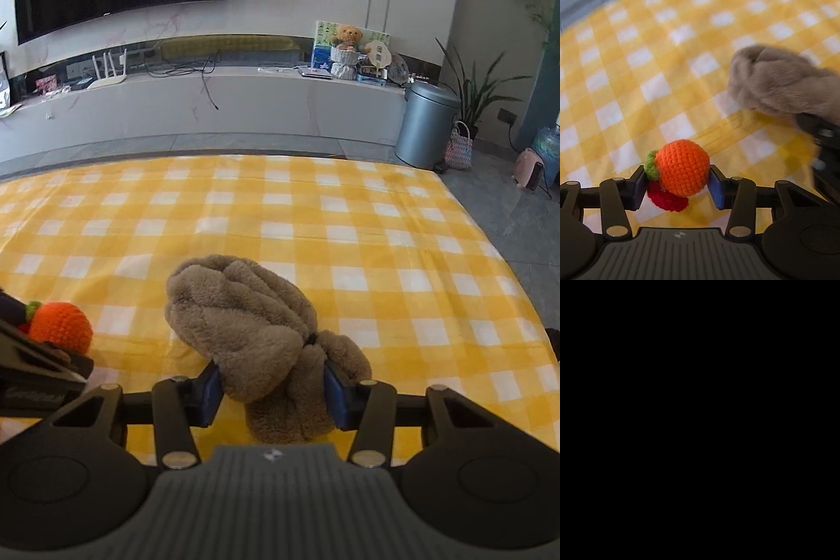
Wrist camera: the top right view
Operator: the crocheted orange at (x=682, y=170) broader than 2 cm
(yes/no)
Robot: Yes.
